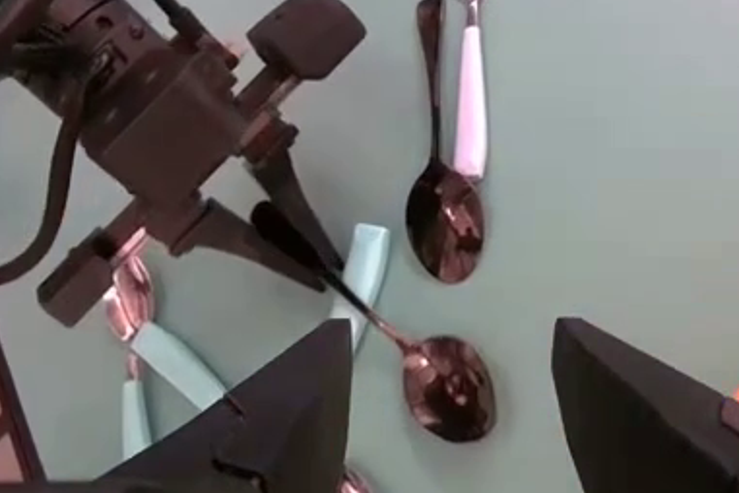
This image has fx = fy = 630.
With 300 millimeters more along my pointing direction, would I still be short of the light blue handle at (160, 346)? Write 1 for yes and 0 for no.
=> 0
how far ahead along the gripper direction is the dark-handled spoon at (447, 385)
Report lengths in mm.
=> 140 millimeters
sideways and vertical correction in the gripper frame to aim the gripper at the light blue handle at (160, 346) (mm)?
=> Left by 151 millimeters, down by 120 millimeters
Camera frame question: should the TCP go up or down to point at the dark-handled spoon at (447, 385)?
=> Down
